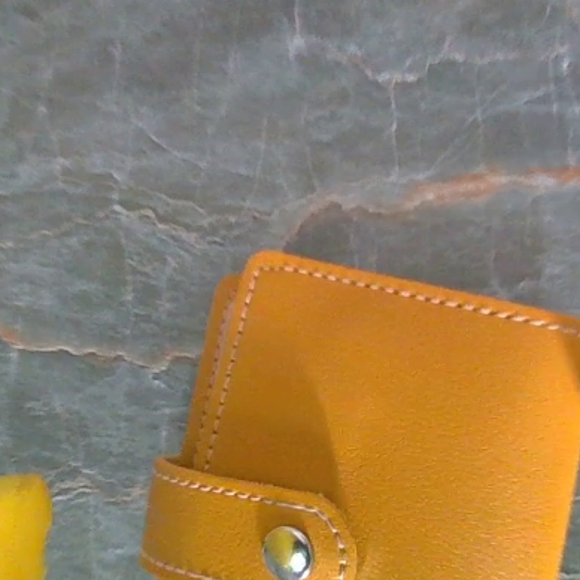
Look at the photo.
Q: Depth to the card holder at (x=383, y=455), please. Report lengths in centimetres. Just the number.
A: 10.5
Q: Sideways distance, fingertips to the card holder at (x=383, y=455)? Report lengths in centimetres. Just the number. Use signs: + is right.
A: 0.7
